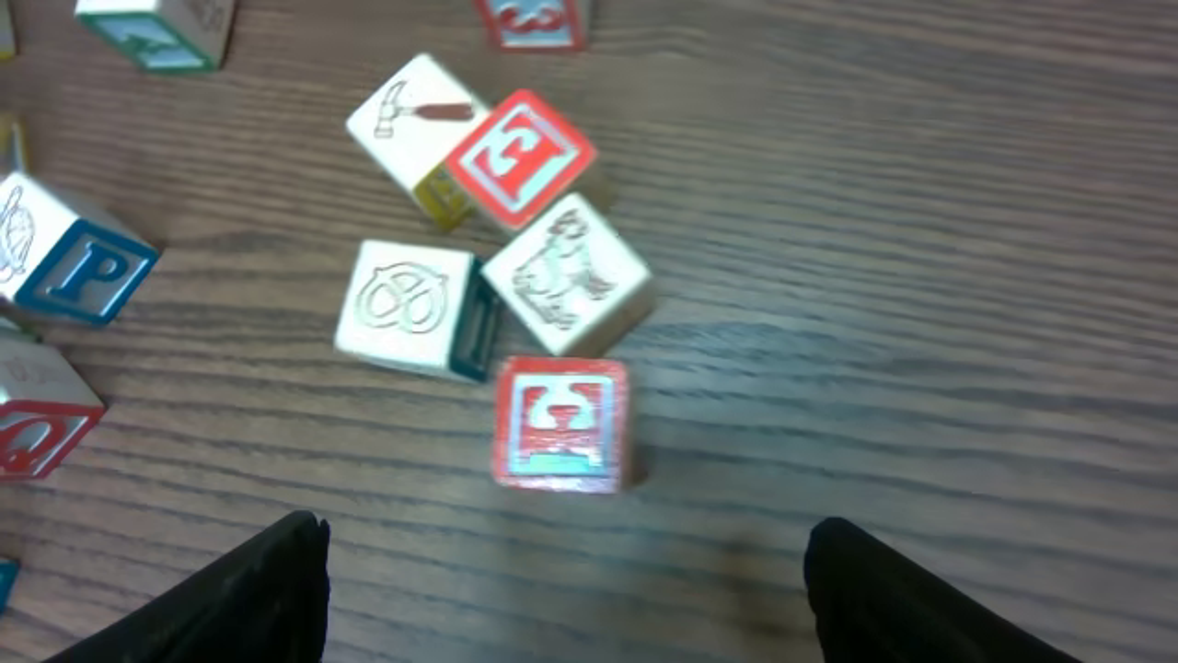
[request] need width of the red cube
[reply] 1.2 inches
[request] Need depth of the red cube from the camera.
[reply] 5.3 inches
